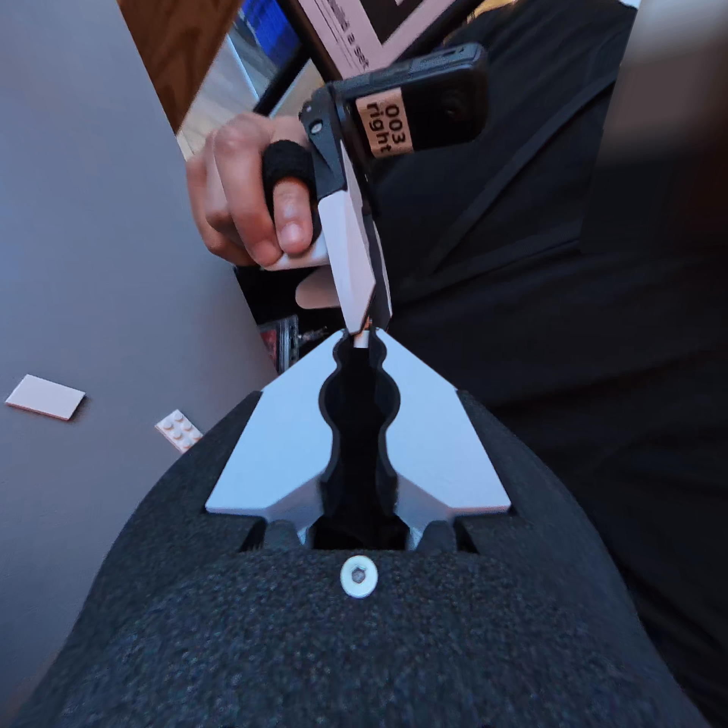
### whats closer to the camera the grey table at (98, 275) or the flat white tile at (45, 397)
The flat white tile

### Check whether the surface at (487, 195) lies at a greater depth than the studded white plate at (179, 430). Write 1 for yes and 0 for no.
1

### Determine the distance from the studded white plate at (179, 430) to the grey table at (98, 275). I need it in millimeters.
About 113 mm

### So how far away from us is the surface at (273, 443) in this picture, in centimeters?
About 7.8 cm

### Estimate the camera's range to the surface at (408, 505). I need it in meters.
About 0.071 m

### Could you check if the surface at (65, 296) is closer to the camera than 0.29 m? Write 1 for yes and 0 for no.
1

